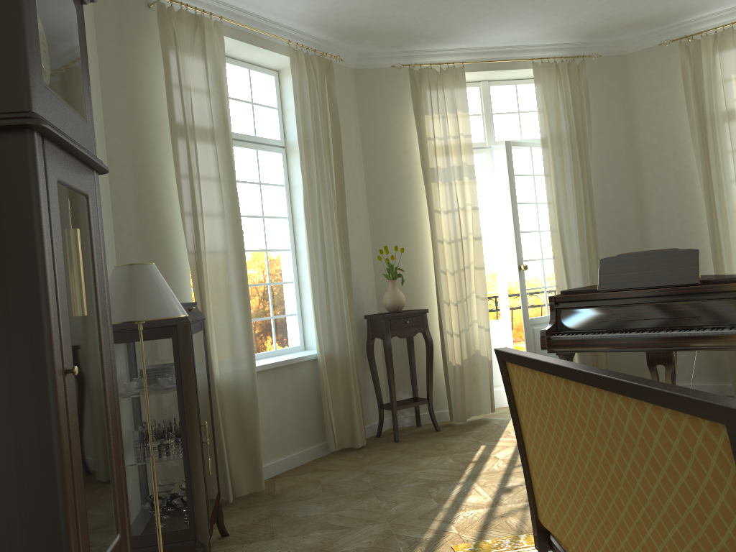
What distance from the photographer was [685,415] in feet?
4.38

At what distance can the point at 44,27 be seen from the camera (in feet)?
5.21

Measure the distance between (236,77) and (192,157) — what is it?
4.45 ft

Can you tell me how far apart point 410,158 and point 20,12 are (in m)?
4.96

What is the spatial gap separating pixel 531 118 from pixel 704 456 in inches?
232

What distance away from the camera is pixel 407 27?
5.59 m

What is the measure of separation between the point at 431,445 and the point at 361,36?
11.9ft

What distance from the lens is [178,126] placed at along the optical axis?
14.0 ft

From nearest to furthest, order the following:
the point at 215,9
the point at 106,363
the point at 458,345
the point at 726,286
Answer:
the point at 106,363
the point at 726,286
the point at 215,9
the point at 458,345

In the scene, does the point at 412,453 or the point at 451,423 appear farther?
the point at 451,423

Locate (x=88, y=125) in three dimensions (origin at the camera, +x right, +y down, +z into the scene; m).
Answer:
(-0.83, -0.45, 1.90)

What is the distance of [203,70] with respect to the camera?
14.7 feet

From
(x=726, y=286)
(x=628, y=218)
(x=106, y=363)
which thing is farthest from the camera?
(x=628, y=218)

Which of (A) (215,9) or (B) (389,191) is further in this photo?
(B) (389,191)

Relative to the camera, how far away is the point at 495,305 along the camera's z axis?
663cm

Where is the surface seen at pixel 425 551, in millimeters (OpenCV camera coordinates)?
(295, 1405, 3248)

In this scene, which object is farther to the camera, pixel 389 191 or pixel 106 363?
pixel 389 191

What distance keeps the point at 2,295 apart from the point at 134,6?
3493 mm

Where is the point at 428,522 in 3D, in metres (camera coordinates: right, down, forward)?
(0.34, 1.41, 3.63)

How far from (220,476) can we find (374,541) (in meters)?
1.36

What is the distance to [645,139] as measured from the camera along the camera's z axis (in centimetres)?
647

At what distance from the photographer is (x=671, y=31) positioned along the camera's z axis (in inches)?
245

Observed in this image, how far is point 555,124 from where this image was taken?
6263 mm
